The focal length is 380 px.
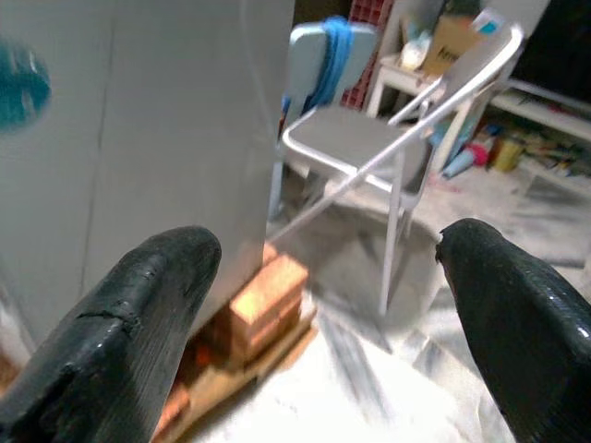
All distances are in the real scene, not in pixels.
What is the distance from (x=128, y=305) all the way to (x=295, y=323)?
929mm

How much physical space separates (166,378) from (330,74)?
1.077 m

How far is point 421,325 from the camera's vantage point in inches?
41.89

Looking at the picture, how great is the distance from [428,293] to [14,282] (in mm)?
1073

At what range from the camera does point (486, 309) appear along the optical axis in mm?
81

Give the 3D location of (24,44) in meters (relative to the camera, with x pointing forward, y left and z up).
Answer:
(0.274, 0.199, 0.126)

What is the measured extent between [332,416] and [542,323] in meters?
0.886

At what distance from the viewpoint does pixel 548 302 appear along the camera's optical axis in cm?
6.4

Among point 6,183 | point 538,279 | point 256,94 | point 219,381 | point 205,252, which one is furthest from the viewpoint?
point 219,381

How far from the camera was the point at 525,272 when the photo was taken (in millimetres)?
70

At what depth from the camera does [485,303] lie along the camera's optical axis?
0.265ft

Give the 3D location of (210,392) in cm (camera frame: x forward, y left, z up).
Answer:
(81.3, 18.8, -38.5)

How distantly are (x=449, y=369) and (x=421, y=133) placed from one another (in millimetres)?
619

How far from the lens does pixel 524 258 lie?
7.5cm

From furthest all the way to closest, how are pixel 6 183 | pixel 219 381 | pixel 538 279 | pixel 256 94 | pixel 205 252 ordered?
pixel 219 381 > pixel 256 94 > pixel 6 183 > pixel 205 252 > pixel 538 279

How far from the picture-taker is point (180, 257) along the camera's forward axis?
0.262 ft

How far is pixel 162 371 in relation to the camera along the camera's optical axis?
72 mm

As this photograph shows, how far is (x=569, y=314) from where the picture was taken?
0.060m

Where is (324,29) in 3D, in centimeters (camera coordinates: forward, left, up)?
(97.5, -7.4, 48.5)

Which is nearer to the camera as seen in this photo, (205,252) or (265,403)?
(205,252)

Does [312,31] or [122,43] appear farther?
[312,31]

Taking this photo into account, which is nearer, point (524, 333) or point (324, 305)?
point (524, 333)

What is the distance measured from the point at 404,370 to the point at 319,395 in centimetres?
23.5
